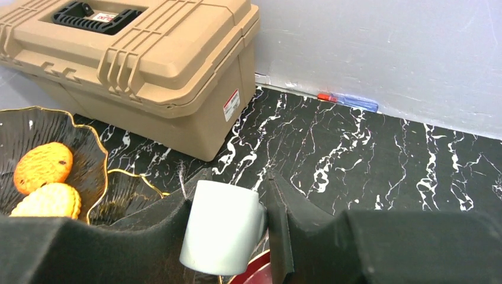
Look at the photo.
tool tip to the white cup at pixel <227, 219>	56 mm
